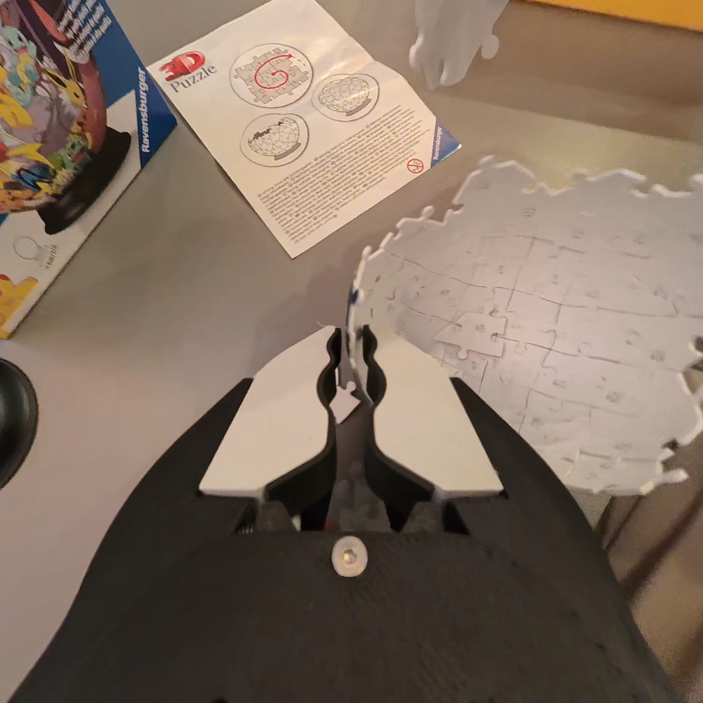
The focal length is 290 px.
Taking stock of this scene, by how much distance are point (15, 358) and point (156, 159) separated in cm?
16.3

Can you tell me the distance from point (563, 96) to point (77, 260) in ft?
1.206

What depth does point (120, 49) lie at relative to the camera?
0.562 feet

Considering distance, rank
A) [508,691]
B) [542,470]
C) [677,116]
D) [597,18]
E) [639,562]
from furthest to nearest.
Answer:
[597,18], [677,116], [639,562], [542,470], [508,691]

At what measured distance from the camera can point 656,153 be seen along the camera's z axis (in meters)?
0.208

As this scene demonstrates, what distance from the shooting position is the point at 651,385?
111 millimetres

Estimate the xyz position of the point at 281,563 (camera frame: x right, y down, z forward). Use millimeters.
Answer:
(-11, 34, 48)

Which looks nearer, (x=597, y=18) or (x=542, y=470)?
(x=542, y=470)

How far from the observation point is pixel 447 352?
0.155 m

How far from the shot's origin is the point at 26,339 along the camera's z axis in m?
0.187

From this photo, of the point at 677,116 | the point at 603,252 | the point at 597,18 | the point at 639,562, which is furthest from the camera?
the point at 597,18

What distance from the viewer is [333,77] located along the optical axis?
9.06 inches

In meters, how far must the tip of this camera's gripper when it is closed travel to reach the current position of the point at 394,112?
0.187

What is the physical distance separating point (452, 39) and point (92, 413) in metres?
0.244

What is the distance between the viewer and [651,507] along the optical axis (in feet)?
0.621

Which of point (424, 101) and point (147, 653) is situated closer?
point (147, 653)

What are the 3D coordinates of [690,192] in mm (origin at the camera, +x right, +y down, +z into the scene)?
(117, -55, 101)

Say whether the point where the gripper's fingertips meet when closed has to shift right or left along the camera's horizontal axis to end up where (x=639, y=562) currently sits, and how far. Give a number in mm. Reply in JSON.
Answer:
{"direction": "right", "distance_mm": 175}

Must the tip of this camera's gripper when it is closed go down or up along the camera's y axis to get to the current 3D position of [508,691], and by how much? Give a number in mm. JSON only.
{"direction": "down", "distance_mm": 53}

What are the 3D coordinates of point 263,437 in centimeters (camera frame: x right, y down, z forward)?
(-2.2, 2.2, 7.4)

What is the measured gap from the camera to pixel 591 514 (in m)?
0.158

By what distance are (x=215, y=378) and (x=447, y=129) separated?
9.41 inches

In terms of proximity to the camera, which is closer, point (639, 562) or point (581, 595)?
point (581, 595)

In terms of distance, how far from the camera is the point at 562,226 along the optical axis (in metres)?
0.124

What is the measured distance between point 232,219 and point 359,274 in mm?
137

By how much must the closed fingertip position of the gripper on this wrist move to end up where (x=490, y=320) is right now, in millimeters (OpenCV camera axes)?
(68, -5, 3)

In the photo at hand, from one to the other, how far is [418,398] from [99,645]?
0.246 feet
